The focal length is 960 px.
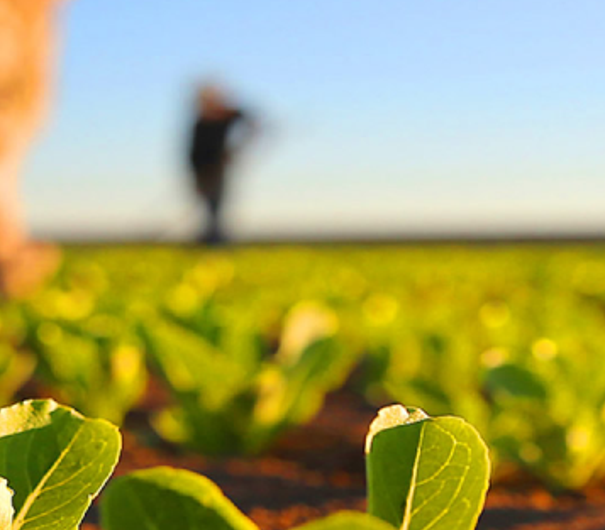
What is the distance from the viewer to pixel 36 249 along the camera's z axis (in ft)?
33.2

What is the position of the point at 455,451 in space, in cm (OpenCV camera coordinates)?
(14, 18, 90)

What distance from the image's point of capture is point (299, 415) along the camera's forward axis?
258 cm

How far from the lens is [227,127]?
18478 mm

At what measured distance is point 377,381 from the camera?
3.34m

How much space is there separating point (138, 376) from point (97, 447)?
1.84m

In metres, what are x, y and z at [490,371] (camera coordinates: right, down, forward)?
(0.40, 0.23, 2.03)

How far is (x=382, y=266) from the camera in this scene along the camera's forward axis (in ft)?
29.5

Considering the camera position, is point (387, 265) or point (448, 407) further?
point (387, 265)

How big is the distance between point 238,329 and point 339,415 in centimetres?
91

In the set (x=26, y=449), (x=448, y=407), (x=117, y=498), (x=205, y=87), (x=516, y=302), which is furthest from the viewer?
(x=205, y=87)

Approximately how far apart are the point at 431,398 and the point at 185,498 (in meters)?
1.67

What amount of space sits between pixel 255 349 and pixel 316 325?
0.24 metres

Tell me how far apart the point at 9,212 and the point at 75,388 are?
760 centimetres

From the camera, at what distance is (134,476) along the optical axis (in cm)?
78

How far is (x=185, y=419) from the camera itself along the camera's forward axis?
2.46 m

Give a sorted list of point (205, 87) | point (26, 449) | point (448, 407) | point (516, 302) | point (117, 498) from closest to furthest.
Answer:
point (117, 498) → point (26, 449) → point (448, 407) → point (516, 302) → point (205, 87)

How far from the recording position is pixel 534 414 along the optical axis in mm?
2106

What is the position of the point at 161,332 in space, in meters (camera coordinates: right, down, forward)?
(-0.33, 0.16, 2.30)

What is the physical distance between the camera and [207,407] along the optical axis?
241 cm

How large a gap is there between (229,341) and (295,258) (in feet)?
26.4

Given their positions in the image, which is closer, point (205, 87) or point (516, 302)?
point (516, 302)

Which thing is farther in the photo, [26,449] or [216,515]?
[26,449]
